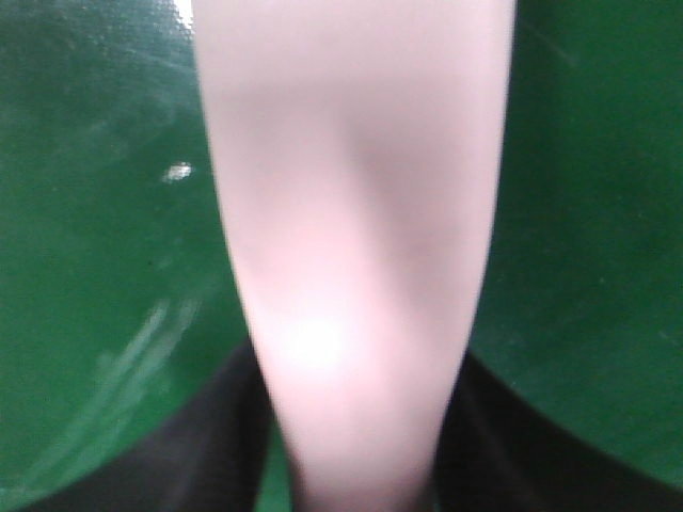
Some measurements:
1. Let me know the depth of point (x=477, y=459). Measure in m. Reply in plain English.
Point (x=477, y=459) lies at roughly 0.092 m from the camera.
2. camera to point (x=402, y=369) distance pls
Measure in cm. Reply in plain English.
The distance from the camera to point (x=402, y=369) is 8.2 cm.
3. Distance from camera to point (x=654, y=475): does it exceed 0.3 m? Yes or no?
No
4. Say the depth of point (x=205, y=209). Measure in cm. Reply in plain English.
Seen from the camera, point (x=205, y=209) lies at a depth of 13.9 cm.
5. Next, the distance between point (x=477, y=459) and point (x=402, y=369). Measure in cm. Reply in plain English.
The segment joining point (x=477, y=459) and point (x=402, y=369) has a length of 2.5 cm.
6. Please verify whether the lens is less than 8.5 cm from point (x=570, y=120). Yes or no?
No
